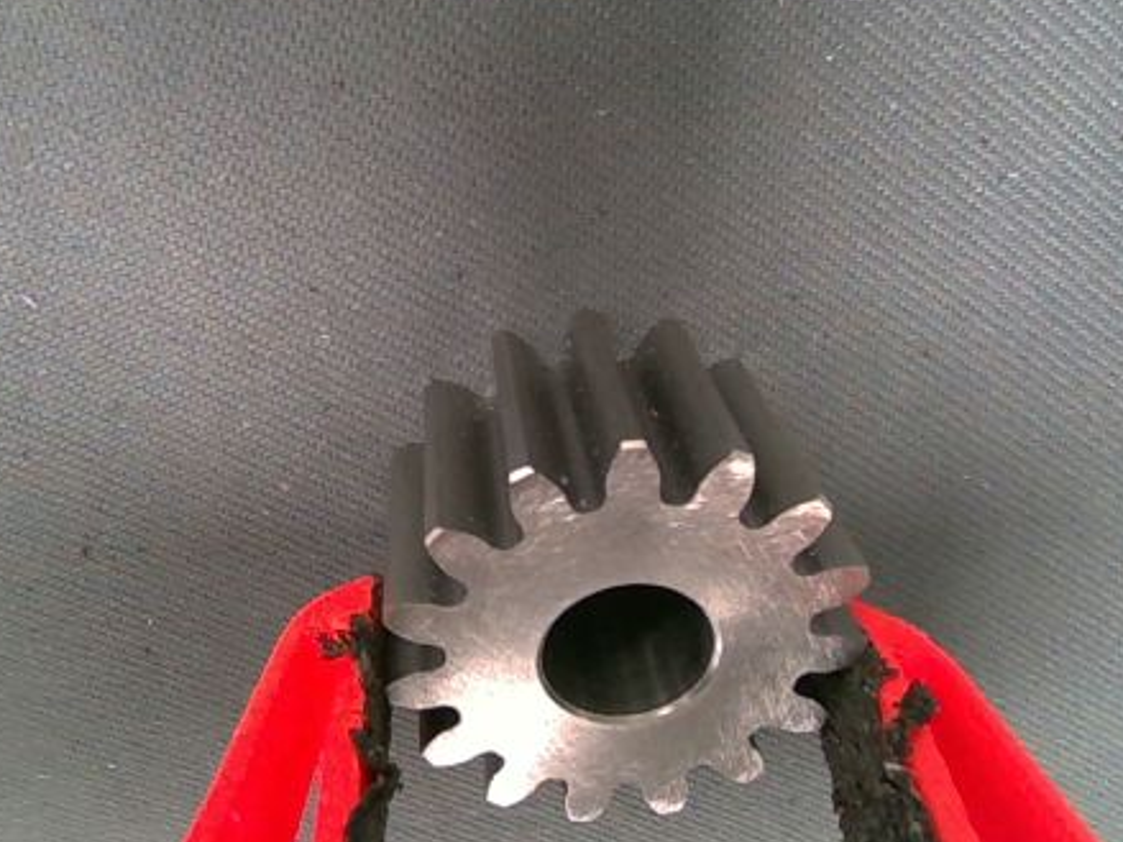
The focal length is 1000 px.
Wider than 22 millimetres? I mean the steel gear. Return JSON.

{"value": true}

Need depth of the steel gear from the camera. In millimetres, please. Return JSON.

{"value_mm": 76}

